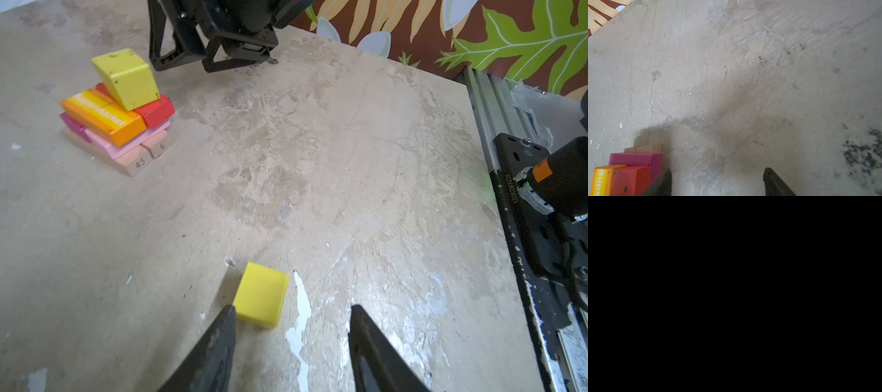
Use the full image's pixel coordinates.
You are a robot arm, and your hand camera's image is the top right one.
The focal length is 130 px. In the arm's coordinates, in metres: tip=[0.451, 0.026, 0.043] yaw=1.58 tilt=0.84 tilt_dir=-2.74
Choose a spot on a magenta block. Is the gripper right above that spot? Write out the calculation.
Magenta block: at (644, 161)
Spot straight below the gripper: (728, 169)
Error right in the picture ≈ -0.073 m
Error up in the picture ≈ 0.007 m
Picture right, in the arm's axes = (cos(yaw), sin(yaw)) = (cos(1.58), sin(1.58)) = (-0.009, 1.000)
Picture up, in the arm's axes = (-sin(yaw), cos(yaw)) = (-1.000, -0.009)
Move = error right * picture right + error up * picture up = -0.073 * (-0.009, 1.000) + 0.007 * (-1.000, -0.009) = (-0.006, -0.073) m
Target = tip + move = (0.451, 0.026) + (-0.006, -0.073) = (0.445, -0.047) m
Length of the move = sqrt((-0.006)^2 + (-0.073)^2) = 0.073 m
Lined up (within 0.02 m)? 0.073 >= 0.02, so no
